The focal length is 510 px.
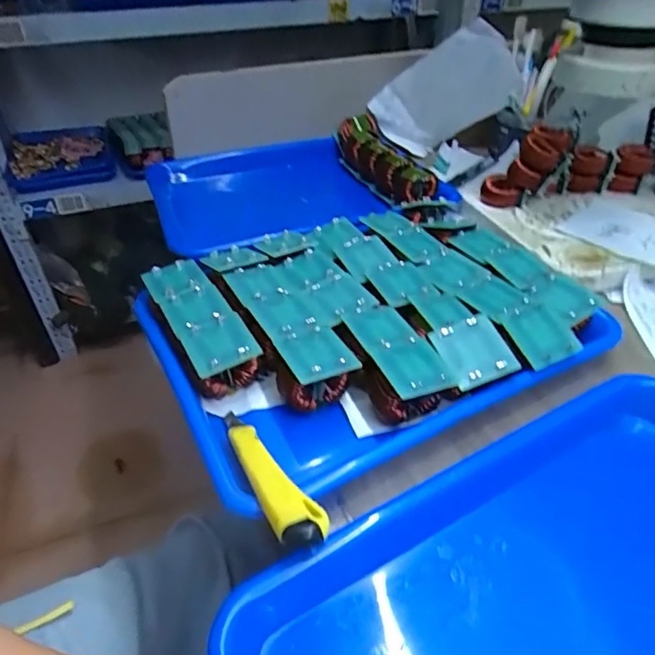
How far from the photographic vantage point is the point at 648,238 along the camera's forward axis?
1.736ft

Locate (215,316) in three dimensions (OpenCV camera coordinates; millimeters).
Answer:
(-82, -8, 373)

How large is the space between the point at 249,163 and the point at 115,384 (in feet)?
3.428

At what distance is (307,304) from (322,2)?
3.603ft

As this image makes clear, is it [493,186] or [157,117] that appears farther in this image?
[157,117]

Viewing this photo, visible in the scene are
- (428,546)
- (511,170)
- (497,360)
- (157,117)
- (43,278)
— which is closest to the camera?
(428,546)

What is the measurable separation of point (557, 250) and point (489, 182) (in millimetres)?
119

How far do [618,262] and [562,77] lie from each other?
180 millimetres

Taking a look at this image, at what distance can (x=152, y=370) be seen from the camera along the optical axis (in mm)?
1519

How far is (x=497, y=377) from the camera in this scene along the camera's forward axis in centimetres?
34.1

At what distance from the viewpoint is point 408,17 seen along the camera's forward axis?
1.502 metres

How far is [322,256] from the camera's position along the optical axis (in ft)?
1.470

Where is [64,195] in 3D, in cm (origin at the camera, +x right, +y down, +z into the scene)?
(-66.2, -33.1, 127.7)

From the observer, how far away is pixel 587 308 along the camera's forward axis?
384 millimetres

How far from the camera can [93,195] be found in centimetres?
130.3

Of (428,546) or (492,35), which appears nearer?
(428,546)

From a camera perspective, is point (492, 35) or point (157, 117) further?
point (157, 117)

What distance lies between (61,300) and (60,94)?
0.691 metres

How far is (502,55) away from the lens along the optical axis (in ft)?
2.241

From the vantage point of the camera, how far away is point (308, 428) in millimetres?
355

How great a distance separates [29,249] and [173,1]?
0.713 meters

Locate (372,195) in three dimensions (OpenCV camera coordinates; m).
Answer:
(0.058, -0.170, 0.655)

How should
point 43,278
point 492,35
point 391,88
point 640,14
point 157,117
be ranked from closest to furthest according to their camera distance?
point 640,14 → point 492,35 → point 391,88 → point 43,278 → point 157,117
